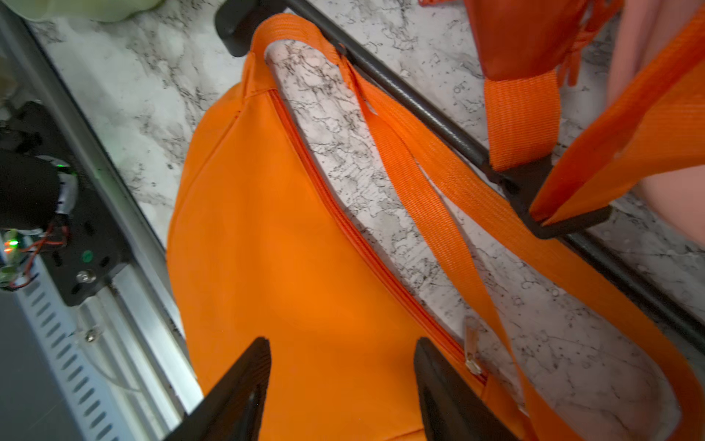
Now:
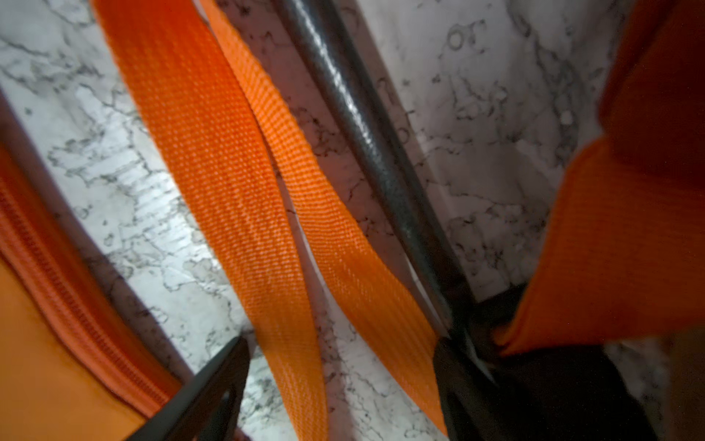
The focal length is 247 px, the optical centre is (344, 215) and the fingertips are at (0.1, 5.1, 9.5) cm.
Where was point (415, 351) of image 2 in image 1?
[501, 218]
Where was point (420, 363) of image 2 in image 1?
[506, 223]
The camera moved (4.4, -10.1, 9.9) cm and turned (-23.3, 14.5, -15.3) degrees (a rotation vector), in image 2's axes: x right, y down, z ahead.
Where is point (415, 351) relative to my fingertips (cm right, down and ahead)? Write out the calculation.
Match in image 1: (501, 218)
Lens distortion: small
Corrected for the turn = (501, 218) rotated by (23.3, -14.5, 15.3) degrees = (436, 151)
Disparity in y = 151 - 351 = -200 px
Pixels from centre = 151 - 215 = -64 px
Depth = (focal length * move down - pixels from centre * move ahead) / disparity = (247 * (-10.1) - (-64) * 9.9) / (-200) = (-2494.7 - (-633.6)) / (-200) = -1861.1 / (-200) = 9.3 cm
Right of the camera: about 2.7 cm
Down from the camera: about 4.8 cm
Offset = (right, down, depth) - fingertips = (2.7, 4.8, 9.3) - (0.1, 5.1, 9.5) = (2.6, -0.3, -0.2) cm
If I closed now, would that point be between the fingertips? maybe
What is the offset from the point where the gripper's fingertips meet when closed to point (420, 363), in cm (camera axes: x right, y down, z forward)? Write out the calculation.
Match in image 1: (506, 223)
Lens distortion: small
Corrected for the turn = (506, 223) rotated by (23.3, -14.5, 15.3) degrees = (438, 157)
Disparity in y = 157 - 363 = -206 px
Pixels from centre = 157 - 215 = -58 px
Depth = (focal length * move down - pixels from centre * move ahead) / disparity = (247 * (-10.1) - (-58) * 9.9) / (-206) = (-2494.7 - (-574.2)) / (-206) = -1920.5 / (-206) = 9.3 cm
Right of the camera: about 2.9 cm
Down from the camera: about 5.2 cm
Offset = (right, down, depth) - fingertips = (2.9, 5.2, 9.3) - (0.1, 5.1, 9.5) = (2.8, 0.1, -0.2) cm
If I closed now, would that point be between the fingertips? maybe
